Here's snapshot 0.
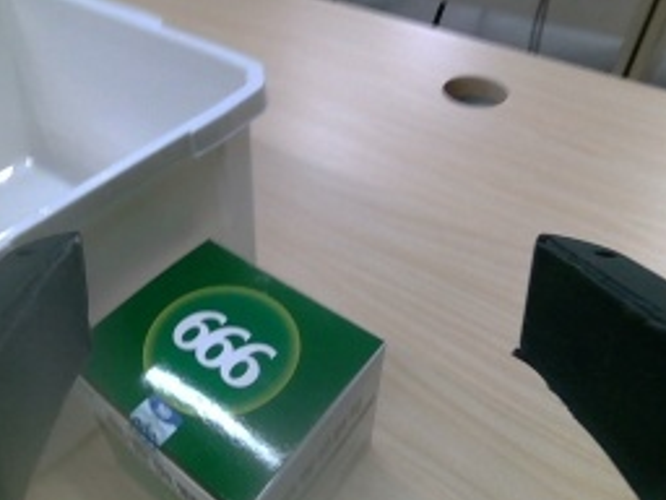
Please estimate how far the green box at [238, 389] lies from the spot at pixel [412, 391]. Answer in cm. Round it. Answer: approximately 11 cm
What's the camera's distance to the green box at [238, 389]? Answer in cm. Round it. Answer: approximately 18 cm
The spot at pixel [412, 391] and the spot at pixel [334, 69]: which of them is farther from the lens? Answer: the spot at pixel [334, 69]
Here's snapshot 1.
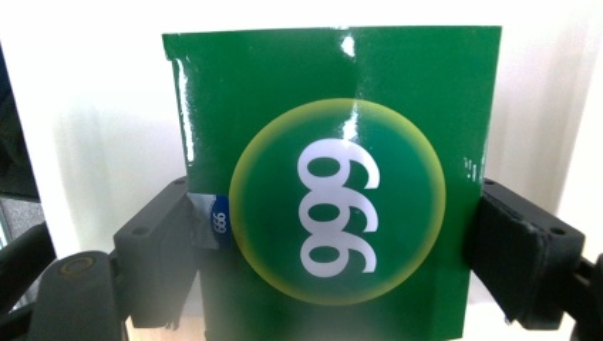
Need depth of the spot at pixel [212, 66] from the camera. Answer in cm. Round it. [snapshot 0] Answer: approximately 23 cm
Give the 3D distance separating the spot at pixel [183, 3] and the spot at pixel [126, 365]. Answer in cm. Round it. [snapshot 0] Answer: approximately 48 cm
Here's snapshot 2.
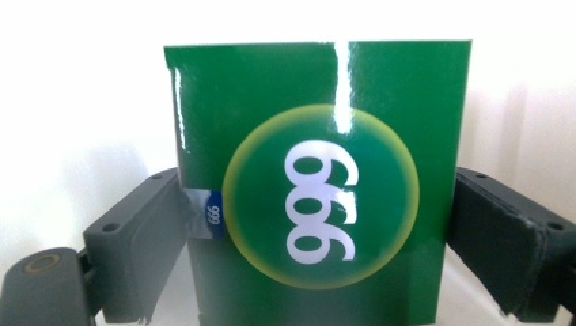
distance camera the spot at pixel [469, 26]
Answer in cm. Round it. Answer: approximately 13 cm
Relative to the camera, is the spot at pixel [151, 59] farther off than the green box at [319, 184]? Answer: yes
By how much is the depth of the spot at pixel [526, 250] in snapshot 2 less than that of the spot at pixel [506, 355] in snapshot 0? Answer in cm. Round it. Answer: 21 cm
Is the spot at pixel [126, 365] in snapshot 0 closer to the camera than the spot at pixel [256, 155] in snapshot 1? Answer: no
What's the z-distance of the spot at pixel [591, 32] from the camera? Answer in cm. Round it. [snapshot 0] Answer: approximately 122 cm
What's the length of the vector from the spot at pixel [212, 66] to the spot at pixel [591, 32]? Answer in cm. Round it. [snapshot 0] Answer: approximately 119 cm
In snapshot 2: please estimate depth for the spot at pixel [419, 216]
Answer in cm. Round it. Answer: approximately 8 cm
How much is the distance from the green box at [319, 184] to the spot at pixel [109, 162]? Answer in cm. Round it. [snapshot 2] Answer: approximately 14 cm
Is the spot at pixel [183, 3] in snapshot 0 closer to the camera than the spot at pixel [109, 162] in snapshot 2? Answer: no
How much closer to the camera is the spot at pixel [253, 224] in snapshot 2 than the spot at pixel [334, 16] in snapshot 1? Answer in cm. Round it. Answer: 12 cm
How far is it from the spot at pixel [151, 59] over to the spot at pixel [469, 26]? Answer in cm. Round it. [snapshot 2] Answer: approximately 15 cm
